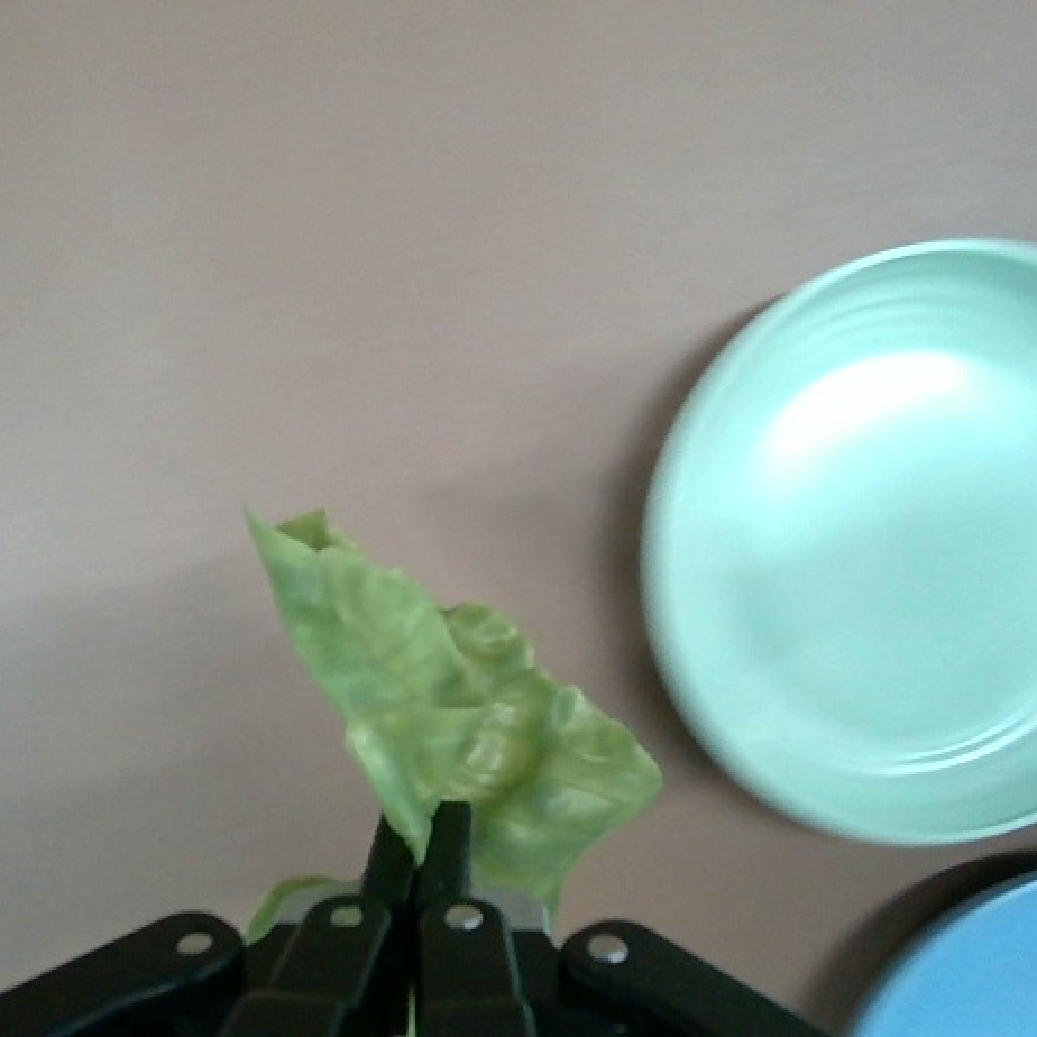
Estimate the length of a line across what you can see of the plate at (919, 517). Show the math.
Real span ≈ 19.3 cm
Edge pixels: (918, 245), (918, 842)
Span in the image = 842 − 245 = 597 px
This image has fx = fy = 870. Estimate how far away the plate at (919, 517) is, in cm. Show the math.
Distance = focal length × real span / span in the image = 870 × 19.3 / 597 = 28.1 cm
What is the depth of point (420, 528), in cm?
28.7
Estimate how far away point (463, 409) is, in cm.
28.4
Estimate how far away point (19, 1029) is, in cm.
9.7
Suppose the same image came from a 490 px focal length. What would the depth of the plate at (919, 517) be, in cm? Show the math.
Distance = focal length × real span / span in the image = 490 × 19.3 / 597 = 15.8 cm
